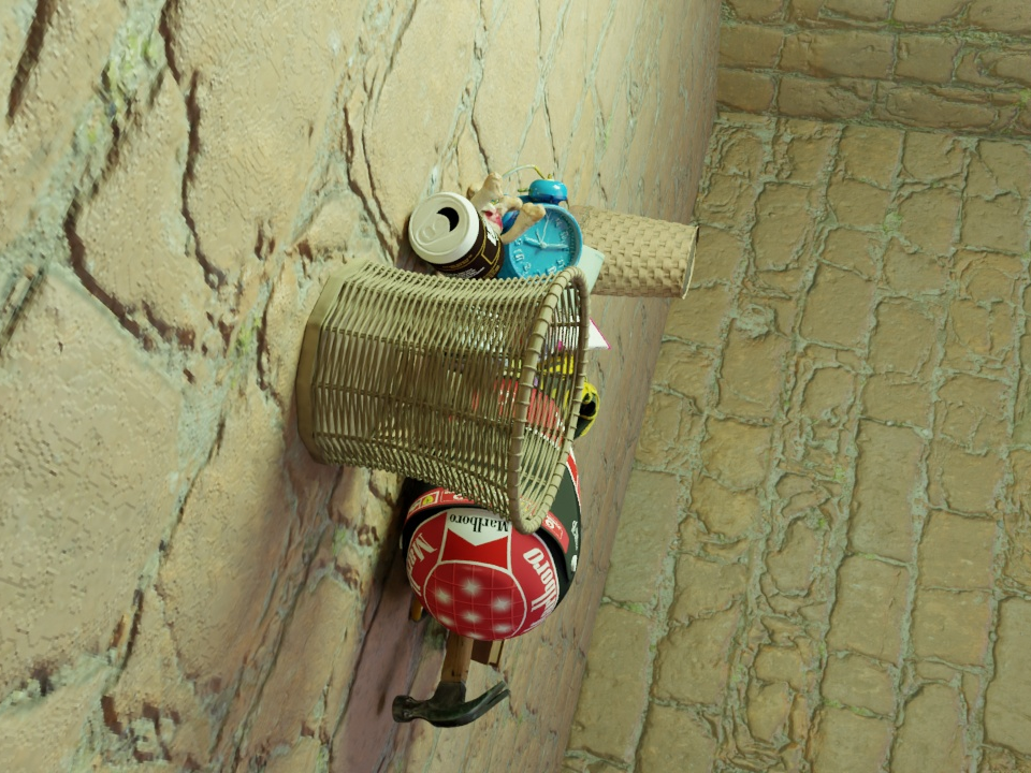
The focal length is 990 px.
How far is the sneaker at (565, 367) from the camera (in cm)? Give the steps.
Edge pixels: (591, 320), (574, 439)
Real size across the view ≈ 18.9 cm
Size in pixels = √((591 − 574)² + (439 − 320)²) = 120 px
Distance = focal length × real size ÷ size in pixels = 990 × 18.9 ÷ 120 = 155.9 cm
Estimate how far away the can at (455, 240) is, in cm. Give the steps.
Edge pixels: (407, 231), (500, 231)
Real size across the view ≈ 9.4 cm
Size in pixels = 500 − 407 = 93 px
Distance = focal length × real size ÷ size in pixels = 990 × 9.4 ÷ 93 = 100.1 cm
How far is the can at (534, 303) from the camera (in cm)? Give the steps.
Edge pixels: (511, 279), (538, 359)
Real size across the view ≈ 11.4 cm
Size in pixels = √((538 − 511)² + (359 − 279)²) = 84 px
Distance = focal length × real size ÷ size in pixels = 990 × 11.4 ÷ 84 = 134.4 cm
